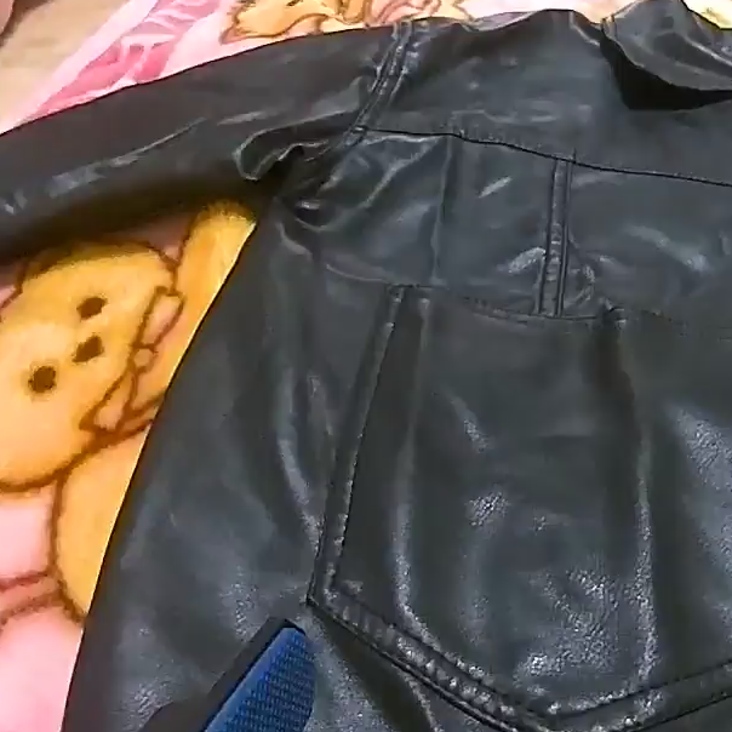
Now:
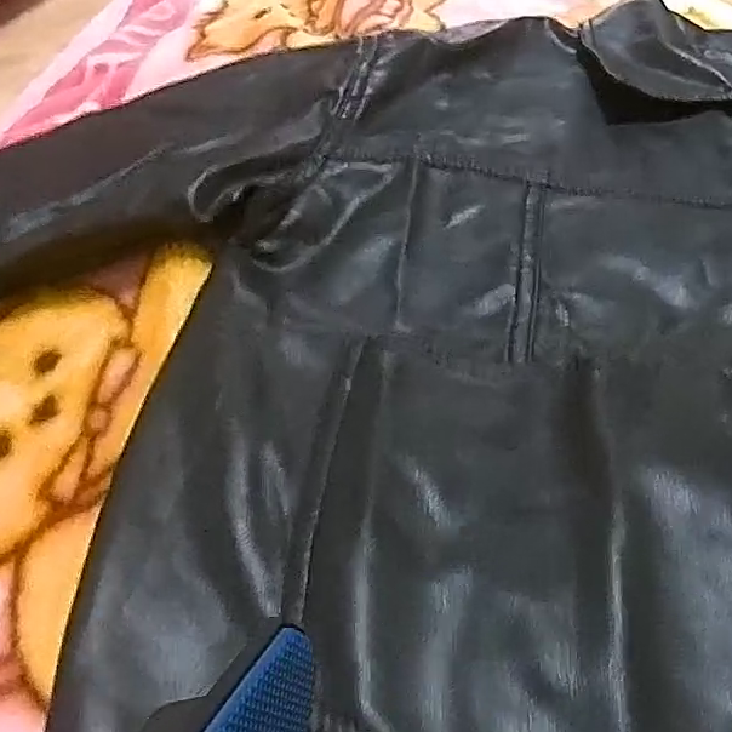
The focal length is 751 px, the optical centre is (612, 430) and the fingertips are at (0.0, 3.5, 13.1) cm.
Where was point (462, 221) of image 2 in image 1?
[494, 190]
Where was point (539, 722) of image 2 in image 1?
[571, 626]
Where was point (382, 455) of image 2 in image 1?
[423, 386]
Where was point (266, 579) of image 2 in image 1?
[309, 494]
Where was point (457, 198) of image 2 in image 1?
[490, 169]
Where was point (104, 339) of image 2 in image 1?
[149, 288]
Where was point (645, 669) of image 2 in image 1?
[670, 582]
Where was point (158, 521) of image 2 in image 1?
[205, 441]
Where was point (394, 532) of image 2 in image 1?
[434, 454]
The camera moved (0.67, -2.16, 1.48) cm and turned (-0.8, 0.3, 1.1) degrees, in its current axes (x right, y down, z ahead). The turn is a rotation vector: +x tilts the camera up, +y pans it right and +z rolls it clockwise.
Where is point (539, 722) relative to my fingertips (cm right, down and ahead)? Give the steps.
In image 1: (571, 626)
Lens distortion: too large to triangulate
Depth by eye ~ 16.0 cm
Right of the camera ~ -1.7 cm
Down from the camera ~ 6.6 cm
From the fingertips = (right, down, depth) - fingertips = (-1.7, 6.6, 16.0) - (0.0, 3.5, 13.1) = (-1.7, 3.1, 2.9) cm
Between the fingers? no
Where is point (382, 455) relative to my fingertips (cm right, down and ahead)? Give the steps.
In image 1: (423, 386)
Lens distortion: small
Corrected for the turn = (423, 386) rotated by (0.8, -0.3, -1.1) degrees = (418, 379)
Disparity in y = 379 - 455 = -76 px
Pixels from centre = 379 - 430 = -51 px
Depth = (focal length * move down - pixels from centre * move ahead) / disparity = (751 * (-2.16) - (-51) * 1.48) / (-76) = (-1622.16 - (-75.48)) / (-76) = -1546.68 / (-76) = 20.4 cm
Right of the camera ~ -6.4 cm
Down from the camera ~ 0.7 cm
From the fingertips = (right, down, depth) - fingertips = (-6.4, 0.7, 20.4) - (0.0, 3.5, 13.1) = (-6.4, -2.8, 7.3) cm
Between the fingers? no
